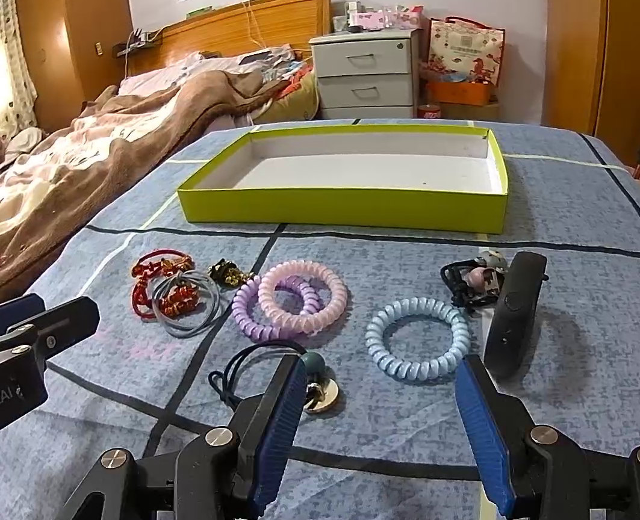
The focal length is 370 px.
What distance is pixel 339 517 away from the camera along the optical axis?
12.0 centimetres

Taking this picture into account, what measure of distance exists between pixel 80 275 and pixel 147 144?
0.653m

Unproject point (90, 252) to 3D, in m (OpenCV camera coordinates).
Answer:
(-0.231, -0.009, 0.318)

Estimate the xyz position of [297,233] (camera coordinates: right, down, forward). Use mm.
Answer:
(-17, -21, 288)

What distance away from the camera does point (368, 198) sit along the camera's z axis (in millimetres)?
262

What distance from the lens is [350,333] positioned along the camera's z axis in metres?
0.200

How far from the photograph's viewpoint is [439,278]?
222 mm

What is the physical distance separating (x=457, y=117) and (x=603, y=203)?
1429mm

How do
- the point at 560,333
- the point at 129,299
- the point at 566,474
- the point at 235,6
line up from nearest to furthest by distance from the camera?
the point at 566,474, the point at 560,333, the point at 129,299, the point at 235,6

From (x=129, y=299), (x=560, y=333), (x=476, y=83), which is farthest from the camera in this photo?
(x=476, y=83)

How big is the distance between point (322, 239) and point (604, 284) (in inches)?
7.88

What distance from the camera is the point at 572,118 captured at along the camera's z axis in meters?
0.998

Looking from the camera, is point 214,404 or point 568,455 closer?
point 568,455

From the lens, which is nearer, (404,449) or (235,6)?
(404,449)

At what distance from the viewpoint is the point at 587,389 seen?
0.137 meters

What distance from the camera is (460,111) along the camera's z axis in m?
1.493

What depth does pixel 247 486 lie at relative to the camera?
0.066 meters

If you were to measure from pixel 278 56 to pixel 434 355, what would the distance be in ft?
5.608

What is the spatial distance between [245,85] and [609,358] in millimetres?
1463

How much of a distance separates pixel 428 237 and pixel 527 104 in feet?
5.780

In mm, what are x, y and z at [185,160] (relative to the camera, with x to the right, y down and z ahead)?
(-193, -139, 486)

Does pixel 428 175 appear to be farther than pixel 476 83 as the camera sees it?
No

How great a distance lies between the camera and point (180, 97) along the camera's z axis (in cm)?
102.9
